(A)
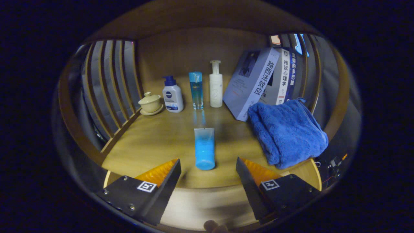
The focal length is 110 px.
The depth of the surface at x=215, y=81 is 31 cm.
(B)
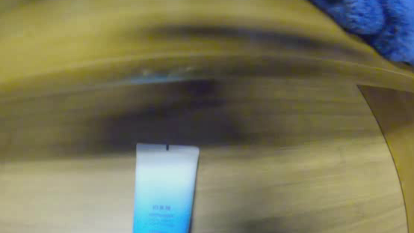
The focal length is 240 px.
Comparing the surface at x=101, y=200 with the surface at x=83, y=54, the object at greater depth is the surface at x=101, y=200.
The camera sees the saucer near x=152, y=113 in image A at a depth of 32 cm.
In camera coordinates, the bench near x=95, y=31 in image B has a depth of 10 cm.
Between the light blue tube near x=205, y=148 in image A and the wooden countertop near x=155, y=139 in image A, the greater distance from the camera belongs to the wooden countertop.
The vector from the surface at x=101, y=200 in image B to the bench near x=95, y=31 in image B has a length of 13 cm.
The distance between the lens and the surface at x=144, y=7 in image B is 12 cm.
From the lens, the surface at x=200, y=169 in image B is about 18 cm away.
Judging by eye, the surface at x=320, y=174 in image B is 18 cm from the camera.
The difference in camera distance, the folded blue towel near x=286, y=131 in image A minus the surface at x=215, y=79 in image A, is -16 cm.
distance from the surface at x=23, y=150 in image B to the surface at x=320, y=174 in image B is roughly 26 cm
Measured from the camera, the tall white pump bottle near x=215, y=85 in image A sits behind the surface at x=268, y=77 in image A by 11 cm.
